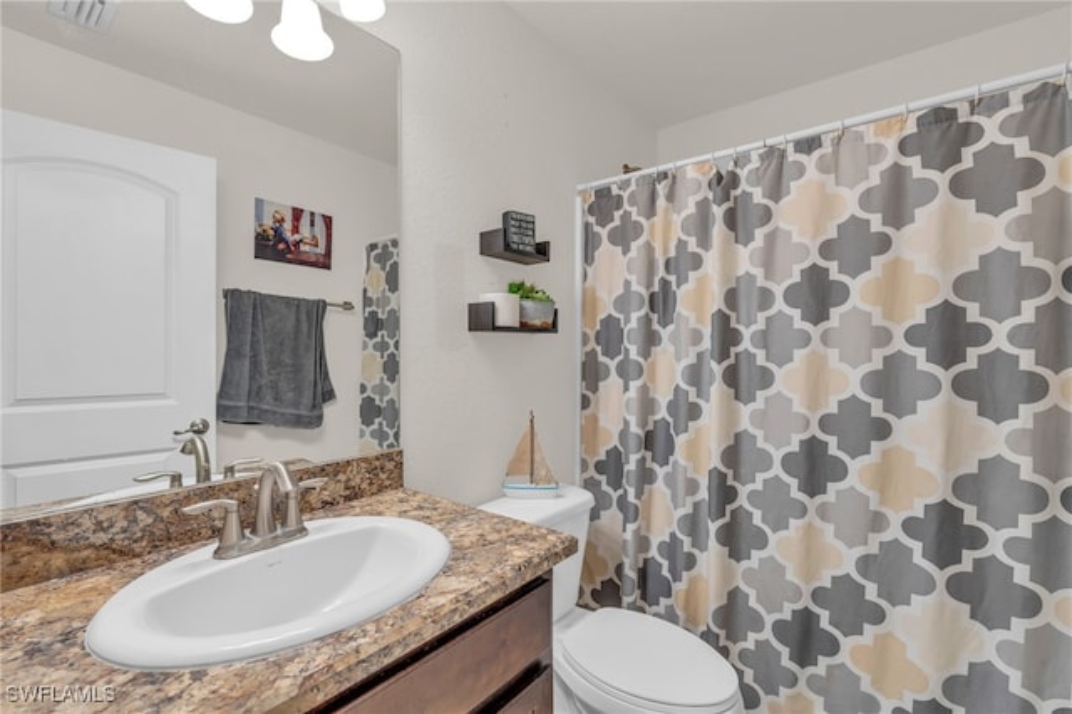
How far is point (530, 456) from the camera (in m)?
1.62
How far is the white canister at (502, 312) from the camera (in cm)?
147.4
